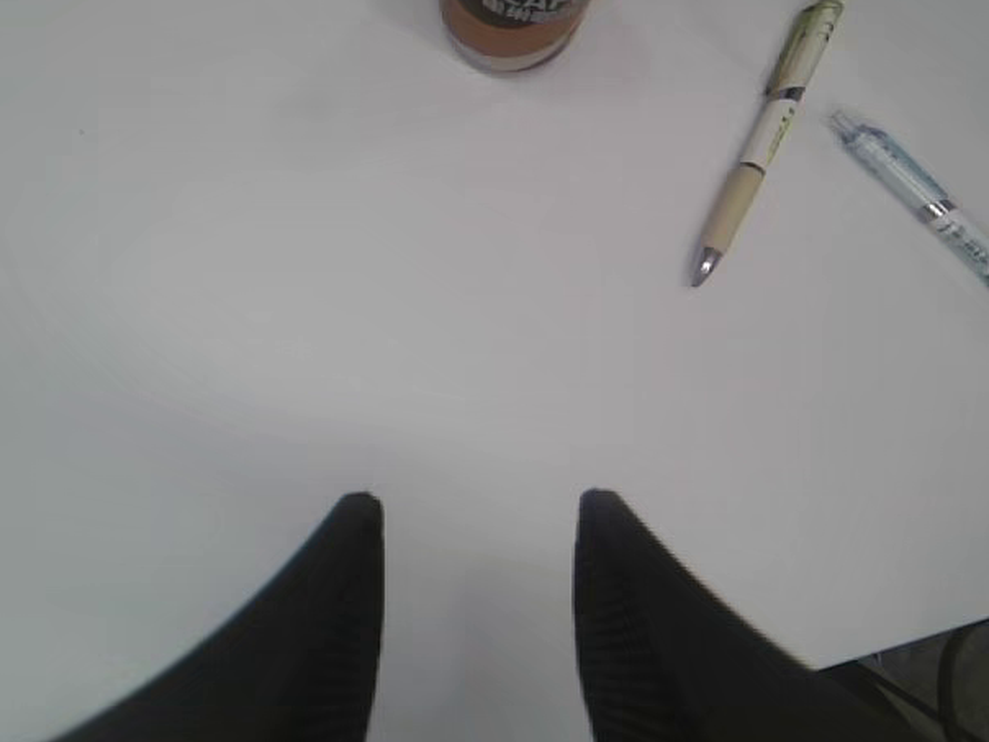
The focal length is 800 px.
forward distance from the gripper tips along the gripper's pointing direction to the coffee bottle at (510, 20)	20.5cm.
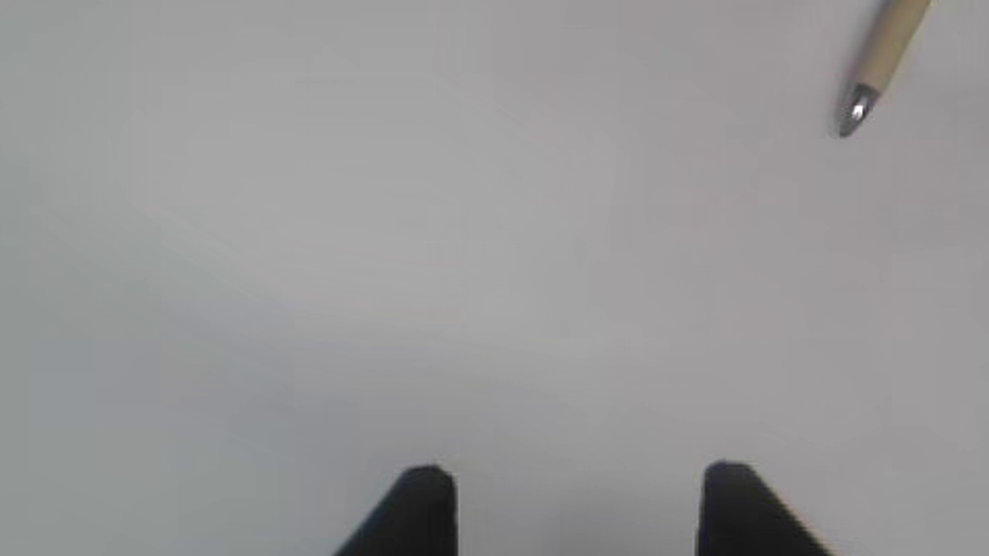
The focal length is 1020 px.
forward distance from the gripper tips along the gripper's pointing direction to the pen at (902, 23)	22.6cm.
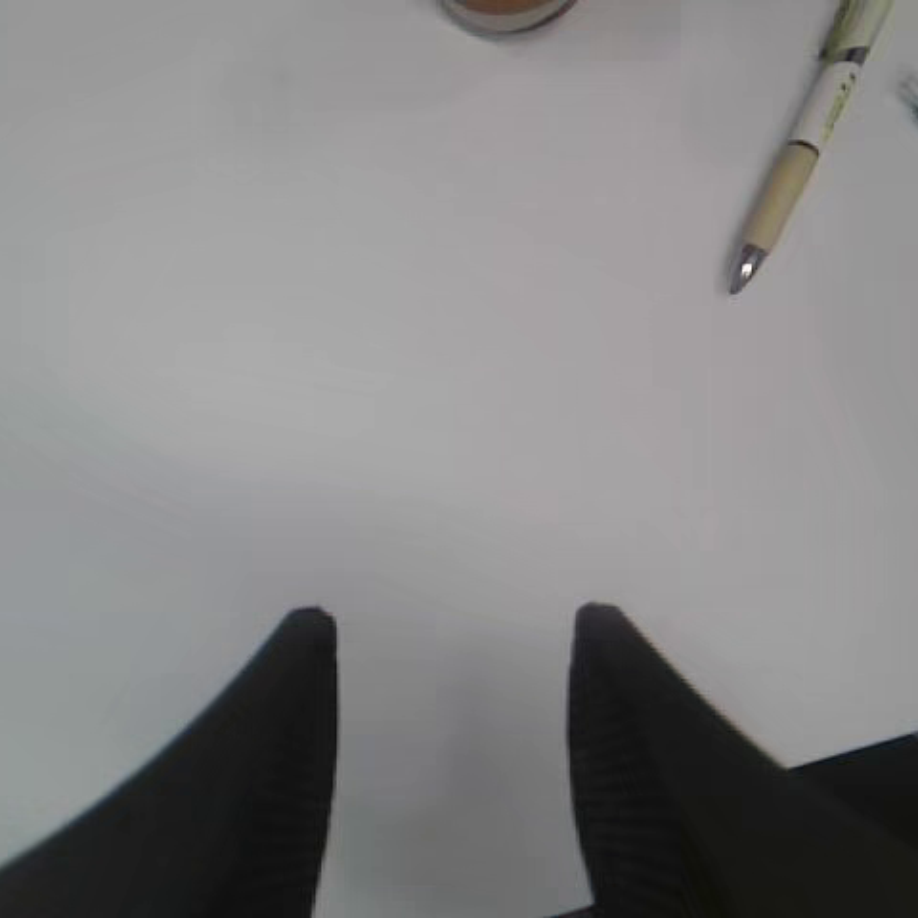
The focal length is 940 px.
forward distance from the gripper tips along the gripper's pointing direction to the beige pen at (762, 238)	21.5cm.
